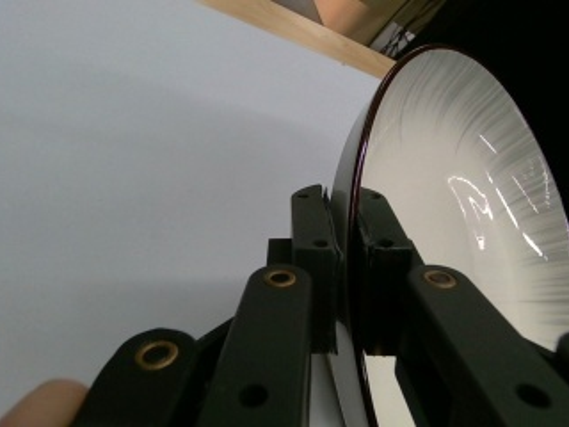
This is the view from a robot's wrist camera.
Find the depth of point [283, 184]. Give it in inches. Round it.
I'd estimate 11 in.
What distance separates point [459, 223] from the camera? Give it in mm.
187 mm.
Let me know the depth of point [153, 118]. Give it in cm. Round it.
24 cm.
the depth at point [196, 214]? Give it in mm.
It's 221 mm away.
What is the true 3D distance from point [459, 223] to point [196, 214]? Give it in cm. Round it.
Around 14 cm.
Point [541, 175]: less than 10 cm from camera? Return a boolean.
false
